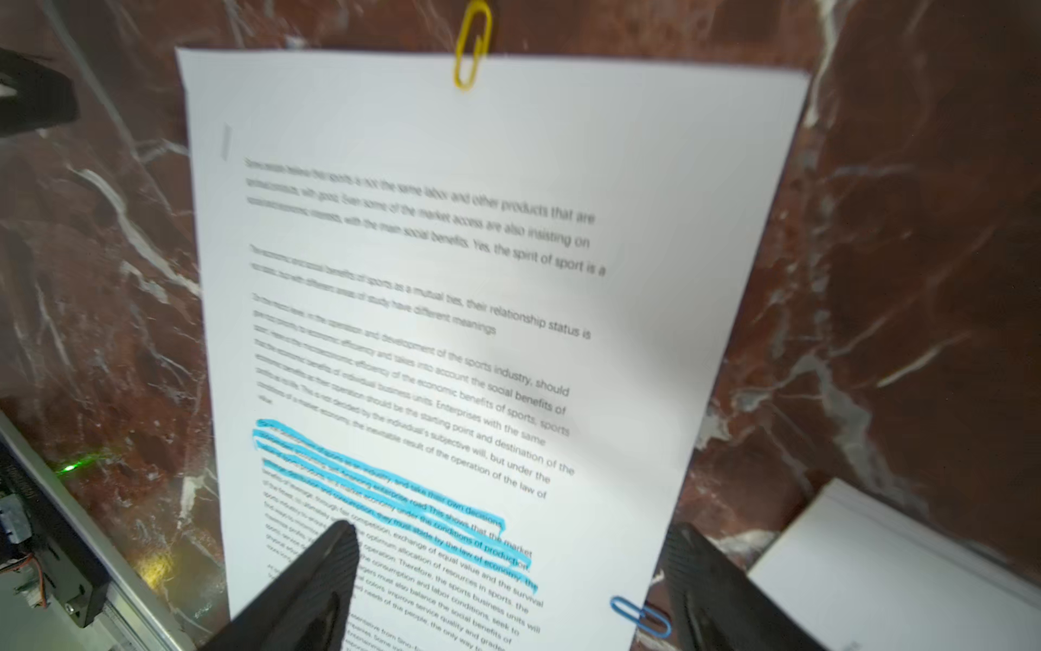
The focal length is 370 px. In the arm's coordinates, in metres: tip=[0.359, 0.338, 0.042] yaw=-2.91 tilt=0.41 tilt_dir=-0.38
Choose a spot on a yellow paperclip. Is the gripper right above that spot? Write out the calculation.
Yellow paperclip: pixel (464, 32)
Spot straight below the gripper: (546, 460)
Offset right in the image ≈ -0.028 m
Offset up in the image ≈ 0.125 m
Image right, in the arm's axes = (cos(yaw), sin(yaw)) = (cos(-2.91), sin(-2.91)) = (-0.973, -0.230)
Image up, in the arm's axes = (-sin(yaw), cos(yaw)) = (0.230, -0.973)
Move = offset right * image right + offset up * image up = -0.028 * (-0.973, -0.230) + 0.125 * (0.230, -0.973) = (0.056, -0.115) m
New position = tip + move = (0.359, 0.338) + (0.056, -0.115) = (0.415, 0.223) m
Length of the move = sqrt(0.056^2 + (-0.115)^2) = 0.128 m
Lined up (within 0.02 m)? 0.128 >= 0.02, so no
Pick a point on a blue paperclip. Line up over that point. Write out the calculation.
Blue paperclip: pixel (634, 613)
Spot straight below the gripper: (546, 460)
Offset right in the image ≈ 0.033 m
Offset up in the image ≈ -0.050 m
Image right, in the arm's axes = (cos(yaw), sin(yaw)) = (cos(-2.91), sin(-2.91)) = (-0.973, -0.230)
Image up, in the arm's axes = (-sin(yaw), cos(yaw)) = (0.230, -0.973)
Move = offset right * image right + offset up * image up = 0.033 * (-0.973, -0.230) + (-0.050) * (0.230, -0.973) = (-0.044, 0.041) m
New position = tip + move = (0.359, 0.338) + (-0.044, 0.041) = (0.315, 0.379) m
Length of the move = sqrt((-0.044)^2 + 0.041^2) = 0.060 m
Lined up before the move (within 0.02 m)? 0.060 >= 0.02, so no
